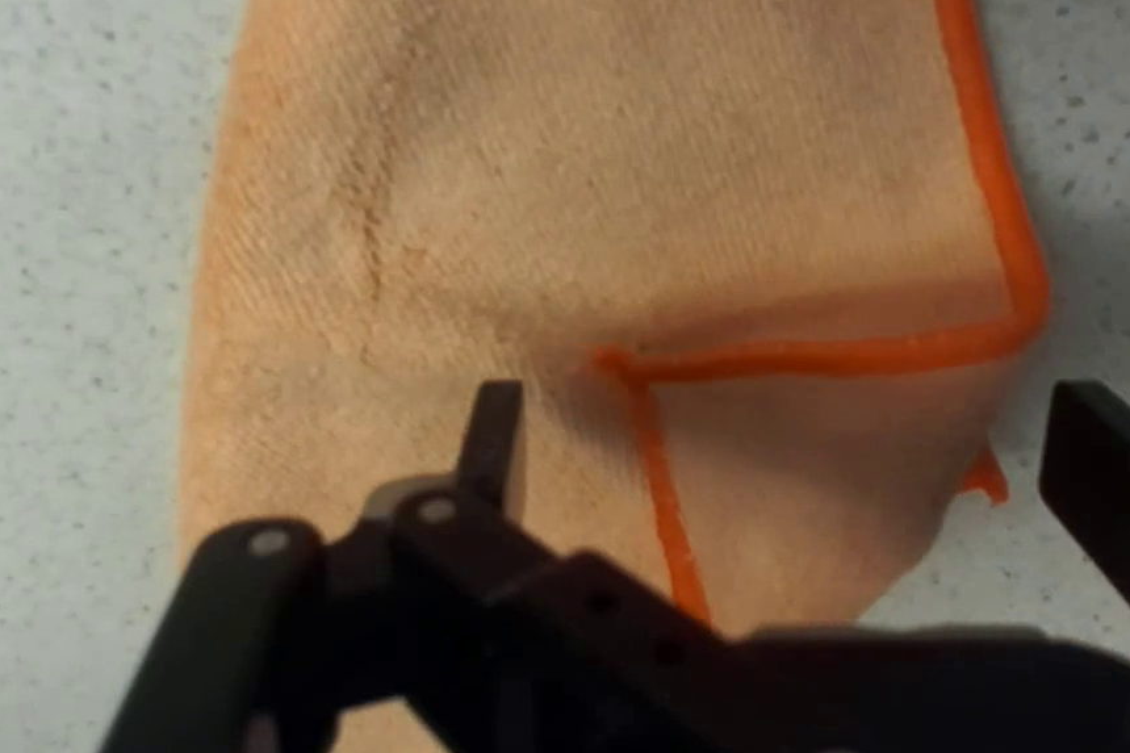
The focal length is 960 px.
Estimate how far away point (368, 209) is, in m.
0.174
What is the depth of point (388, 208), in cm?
17.4
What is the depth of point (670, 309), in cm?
19.0
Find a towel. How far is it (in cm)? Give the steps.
Location: (612, 170)
Edges: (204, 226), (1029, 226)
Size in the image = 1029 - 204 = 825 px
Physical size ≈ 15.5 cm
Distance = focal length × physical size / size in the image = 960 × 15.5 / 825 = 18.0 cm
